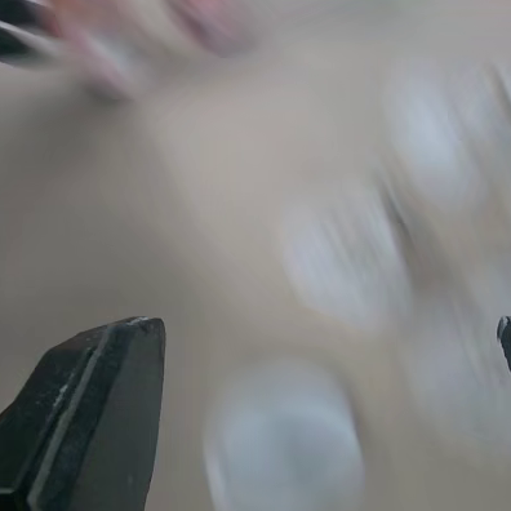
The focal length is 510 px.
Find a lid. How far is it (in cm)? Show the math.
Pixel: (283, 460)
Edge pixels: (208, 475), (360, 446)
Apparent size = sqrt((360 - 208)**2 + (475 - 446)**2) = 155 px
True size ~ 6.8 cm
Distance = focal length * true size / apparent size = 510 * 6.8 / 155 = 22.4 cm
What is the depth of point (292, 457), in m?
0.222
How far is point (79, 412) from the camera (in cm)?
6.3
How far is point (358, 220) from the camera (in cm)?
30.0
